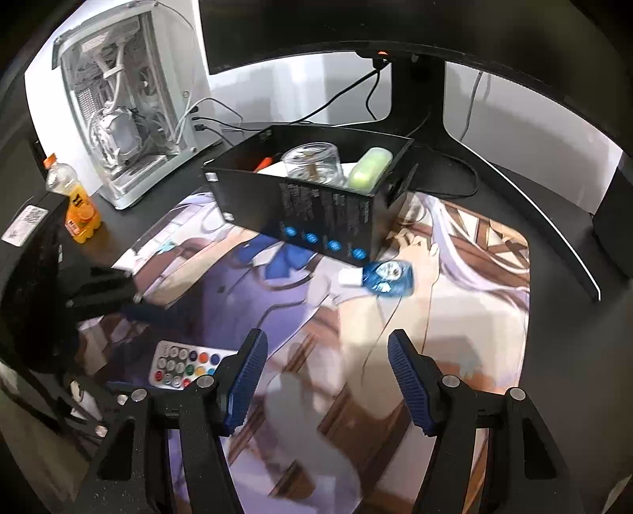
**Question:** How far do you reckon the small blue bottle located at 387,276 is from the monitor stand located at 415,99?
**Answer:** 12.6 inches

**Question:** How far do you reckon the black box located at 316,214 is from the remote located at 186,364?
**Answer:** 6.0 inches

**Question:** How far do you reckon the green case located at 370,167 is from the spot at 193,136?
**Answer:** 17.3 inches

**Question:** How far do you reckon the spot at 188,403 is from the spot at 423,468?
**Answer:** 5.2 inches

